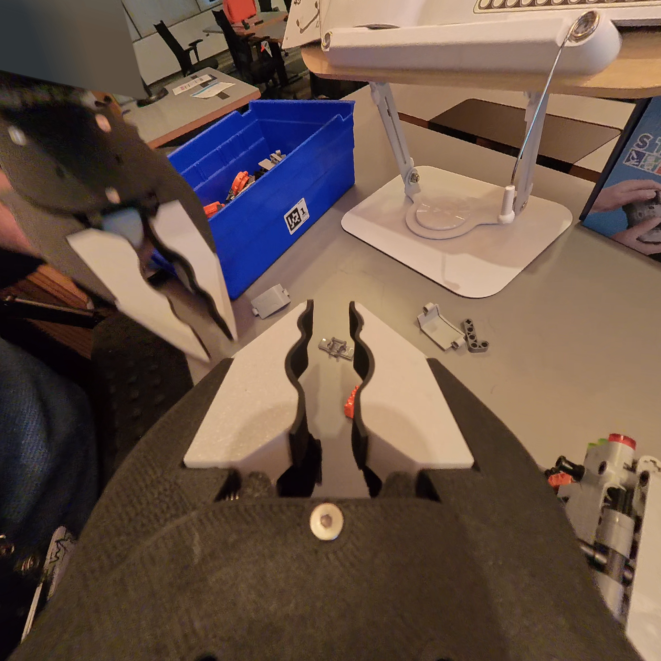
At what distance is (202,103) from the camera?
64.01 inches

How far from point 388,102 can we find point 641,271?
0.28 meters

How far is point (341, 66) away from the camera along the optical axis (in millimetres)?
251

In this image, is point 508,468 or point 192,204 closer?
point 508,468

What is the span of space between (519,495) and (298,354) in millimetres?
71

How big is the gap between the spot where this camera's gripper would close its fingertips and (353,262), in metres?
0.20

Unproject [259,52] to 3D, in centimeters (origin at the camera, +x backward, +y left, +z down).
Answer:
(-354.8, 91.4, -355.6)

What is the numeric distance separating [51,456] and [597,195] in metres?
0.50

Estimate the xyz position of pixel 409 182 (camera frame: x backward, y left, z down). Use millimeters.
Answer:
(-369, -105, -196)

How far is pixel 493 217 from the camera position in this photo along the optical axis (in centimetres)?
31.4

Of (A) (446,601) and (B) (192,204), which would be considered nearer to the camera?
(A) (446,601)

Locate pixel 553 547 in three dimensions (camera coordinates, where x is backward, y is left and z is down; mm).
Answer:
(-50, -40, 39)

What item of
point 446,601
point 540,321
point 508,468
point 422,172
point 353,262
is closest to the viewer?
point 446,601

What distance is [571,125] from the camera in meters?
0.39

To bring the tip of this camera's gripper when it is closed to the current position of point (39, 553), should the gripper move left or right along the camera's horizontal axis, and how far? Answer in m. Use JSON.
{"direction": "left", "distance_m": 0.178}

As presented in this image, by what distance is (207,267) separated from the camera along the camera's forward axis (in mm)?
197

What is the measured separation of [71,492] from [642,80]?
0.43 metres

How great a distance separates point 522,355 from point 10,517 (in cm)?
36.1

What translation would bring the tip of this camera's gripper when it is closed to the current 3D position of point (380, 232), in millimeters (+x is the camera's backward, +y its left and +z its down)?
(-199, -63, -109)

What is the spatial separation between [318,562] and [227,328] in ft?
0.60

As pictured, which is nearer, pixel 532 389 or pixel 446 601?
pixel 446 601

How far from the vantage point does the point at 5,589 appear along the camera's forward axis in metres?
0.15

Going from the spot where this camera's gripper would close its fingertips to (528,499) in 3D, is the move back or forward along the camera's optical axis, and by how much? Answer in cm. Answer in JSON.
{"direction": "back", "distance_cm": 9.6}

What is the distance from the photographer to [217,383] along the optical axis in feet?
0.27

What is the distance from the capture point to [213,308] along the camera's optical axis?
0.650 feet

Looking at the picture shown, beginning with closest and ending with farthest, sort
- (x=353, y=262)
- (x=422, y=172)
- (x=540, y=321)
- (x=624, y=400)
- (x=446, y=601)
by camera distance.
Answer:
(x=446, y=601)
(x=624, y=400)
(x=540, y=321)
(x=353, y=262)
(x=422, y=172)

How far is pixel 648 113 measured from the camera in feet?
0.67
